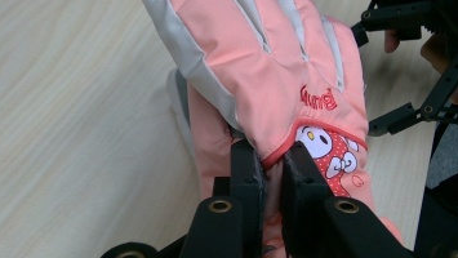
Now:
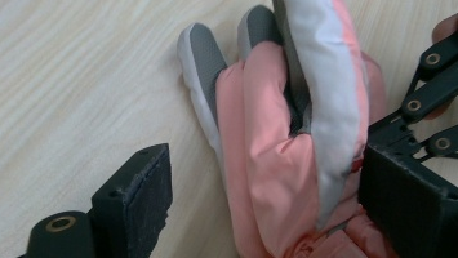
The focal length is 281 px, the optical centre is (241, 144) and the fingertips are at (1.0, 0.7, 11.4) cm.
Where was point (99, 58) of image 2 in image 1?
[106, 94]
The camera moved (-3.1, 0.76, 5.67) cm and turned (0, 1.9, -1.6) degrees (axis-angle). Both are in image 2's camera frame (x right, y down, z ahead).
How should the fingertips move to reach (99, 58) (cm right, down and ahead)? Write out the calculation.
Same point in image 1: (106, 94)
Lens distortion: small
Corrected for the turn = (106, 94) rotated by (0, -1.9, 1.6) degrees = (96, 89)
Parallax in y = 89 - 58 = 31 px
Pixels from centre = 89 - 144 = -55 px
Depth = (focal length * move down - pixels from centre * move ahead) / parallax = (281 * 0.76 - (-55) * 5.67) / 31 = (213.56 - (-311.85)) / 31 = 525.41 / 31 = 16.9 cm
Right of the camera = (x - centre x) * depth / focal length = (99 - 241) * 16.9 / 281 = -8.5 cm
Down from the camera = (y - centre y) * depth / focal length = (58 - 144) * 16.9 / 281 = -5.2 cm
From the fingertips = (right, down, depth) - fingertips = (-8.5, -5.2, 16.9) - (1.0, 0.7, 11.4) = (-9.5, -5.9, 5.5) cm
Between the fingers? no
